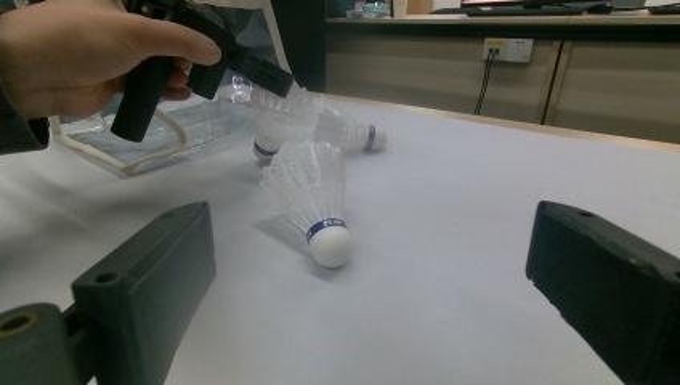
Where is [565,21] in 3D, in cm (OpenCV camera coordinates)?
(79.1, -59.6, 121.0)

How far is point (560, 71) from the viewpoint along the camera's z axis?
1285 mm

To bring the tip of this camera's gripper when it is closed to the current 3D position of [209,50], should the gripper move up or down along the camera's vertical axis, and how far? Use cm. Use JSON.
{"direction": "up", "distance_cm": 10.4}

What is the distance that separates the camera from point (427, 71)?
157.8 cm

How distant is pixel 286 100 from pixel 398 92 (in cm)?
148.4

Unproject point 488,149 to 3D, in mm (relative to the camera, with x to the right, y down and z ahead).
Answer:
(156, -44, 365)

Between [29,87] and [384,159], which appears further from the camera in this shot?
[384,159]

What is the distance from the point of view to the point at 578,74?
125.9 cm

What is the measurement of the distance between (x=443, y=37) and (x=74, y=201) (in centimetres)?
151.4

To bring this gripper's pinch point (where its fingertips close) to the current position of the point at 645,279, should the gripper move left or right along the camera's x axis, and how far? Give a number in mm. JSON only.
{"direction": "right", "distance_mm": 45}

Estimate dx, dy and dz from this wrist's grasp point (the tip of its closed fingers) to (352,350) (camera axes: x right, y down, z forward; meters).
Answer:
(-0.003, 0.067, 0.048)

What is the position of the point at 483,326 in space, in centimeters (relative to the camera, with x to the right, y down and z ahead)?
(7.0, 6.6, 16.9)

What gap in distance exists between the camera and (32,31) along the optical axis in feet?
0.651

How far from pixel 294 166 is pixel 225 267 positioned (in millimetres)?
78

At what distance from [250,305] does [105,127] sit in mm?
408

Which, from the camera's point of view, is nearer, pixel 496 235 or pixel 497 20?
pixel 496 235

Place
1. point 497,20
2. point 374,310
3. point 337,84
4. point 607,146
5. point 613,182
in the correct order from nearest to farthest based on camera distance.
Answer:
point 374,310
point 613,182
point 607,146
point 497,20
point 337,84

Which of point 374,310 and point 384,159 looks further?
point 384,159

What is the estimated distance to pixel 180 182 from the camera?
323 millimetres

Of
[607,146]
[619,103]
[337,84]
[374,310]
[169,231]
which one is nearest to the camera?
[169,231]

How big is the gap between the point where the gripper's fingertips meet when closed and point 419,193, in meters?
0.185

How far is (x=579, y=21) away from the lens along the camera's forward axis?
46.57 inches

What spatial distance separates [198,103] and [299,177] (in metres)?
0.418

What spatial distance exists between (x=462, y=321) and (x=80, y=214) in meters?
0.293

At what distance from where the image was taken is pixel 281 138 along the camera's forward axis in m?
0.320

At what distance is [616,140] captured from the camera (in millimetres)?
432

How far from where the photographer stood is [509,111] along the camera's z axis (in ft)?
4.738
